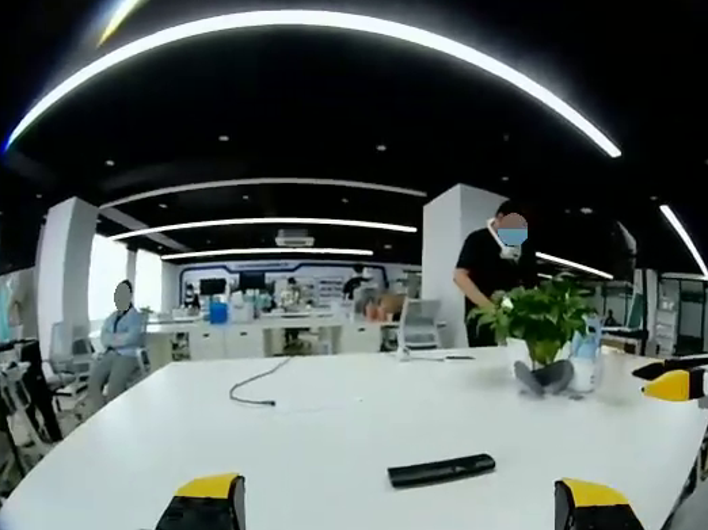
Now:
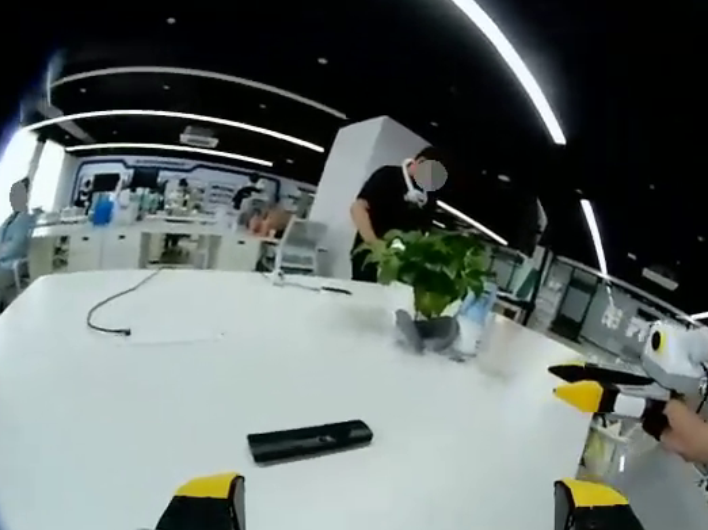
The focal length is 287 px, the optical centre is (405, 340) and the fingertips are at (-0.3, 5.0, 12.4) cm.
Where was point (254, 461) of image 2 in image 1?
[392, 487]
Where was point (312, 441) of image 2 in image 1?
[444, 470]
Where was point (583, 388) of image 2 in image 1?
[669, 379]
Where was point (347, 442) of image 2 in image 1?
[474, 470]
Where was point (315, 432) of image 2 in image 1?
[447, 464]
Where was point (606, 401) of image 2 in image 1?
[695, 385]
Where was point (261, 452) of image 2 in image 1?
[399, 480]
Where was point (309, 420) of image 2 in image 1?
[442, 457]
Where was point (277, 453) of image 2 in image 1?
[413, 480]
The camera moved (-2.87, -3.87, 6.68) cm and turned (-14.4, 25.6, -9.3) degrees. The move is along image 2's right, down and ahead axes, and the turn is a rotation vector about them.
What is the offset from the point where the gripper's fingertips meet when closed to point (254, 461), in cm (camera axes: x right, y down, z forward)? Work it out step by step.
Match in image 1: (392, 487)
Lens distortion: too large to triangulate
Estimated depth: about 24.5 cm
Right of the camera: about -15.4 cm
Down from the camera: about 12.3 cm
From the fingertips = (right, down, depth) - fingertips = (-15.4, 12.3, 24.5) - (-0.3, 5.0, 12.4) = (-15.1, 7.3, 12.1) cm
If I closed now, would that point be between the fingertips? no
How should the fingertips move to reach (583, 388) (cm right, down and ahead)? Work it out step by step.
Match in image 1: (669, 379)
Lens distortion: too large to triangulate
Estimated depth: about 25.8 cm
Right of the camera: about 18.8 cm
Down from the camera: about 5.0 cm
From the fingertips = (right, down, depth) - fingertips = (18.8, 5.0, 25.8) - (-0.3, 5.0, 12.4) = (19.1, 0.0, 13.4) cm
If I closed now, would that point be between the fingertips? no
